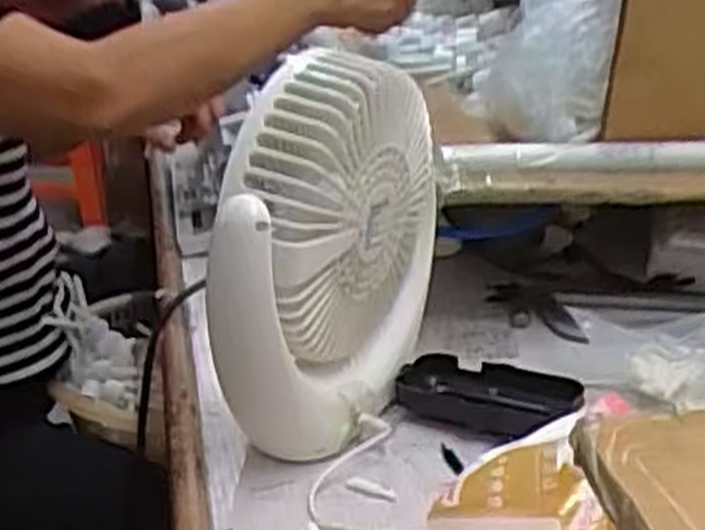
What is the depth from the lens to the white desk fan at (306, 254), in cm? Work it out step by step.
Edges: (355, 54), (285, 462)
Actual size parallel to the image plane ≈ 23.6 cm
Size in pixels = √((355 - 285)² + (462 - 54)²) = 414 px
Focal length ≈ 1030 px
Distance from the camera = focal length · actual size / size in pixels = 1030 · 23.6 / 414 = 58.7 cm
